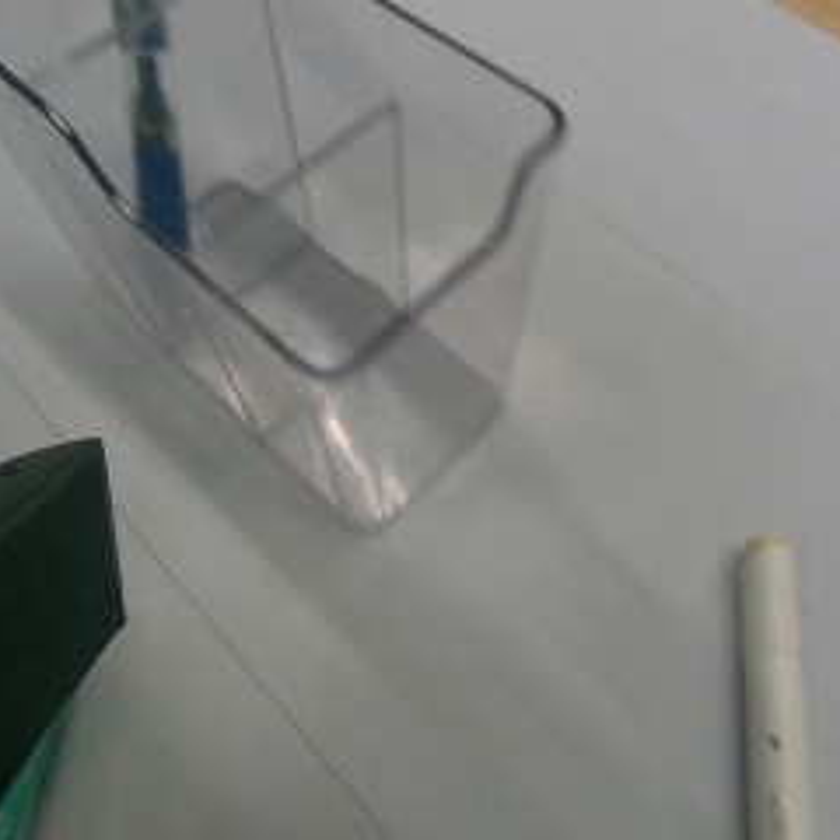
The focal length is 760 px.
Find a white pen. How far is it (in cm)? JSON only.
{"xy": [764, 572], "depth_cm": 18.3}
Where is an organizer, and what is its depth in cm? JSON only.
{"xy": [327, 299], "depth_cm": 23.4}
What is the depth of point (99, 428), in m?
0.216
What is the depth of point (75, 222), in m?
0.189
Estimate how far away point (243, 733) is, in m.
0.179
